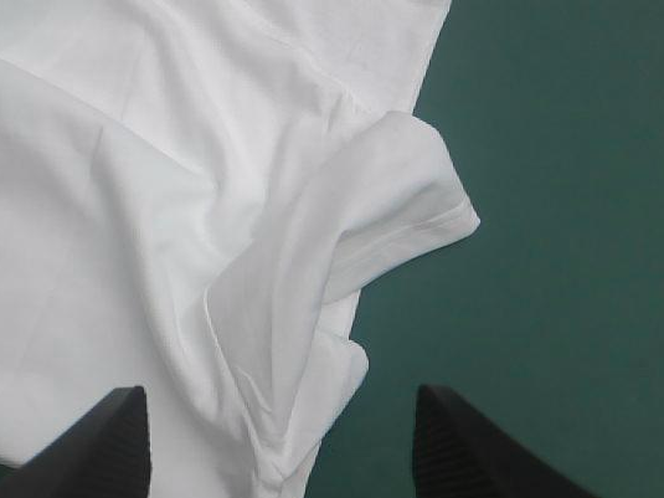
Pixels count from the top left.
Is the T-shirt @ (371, 211) within a radius of 5.4 inches around the gripper fingertips? (Y/N) N
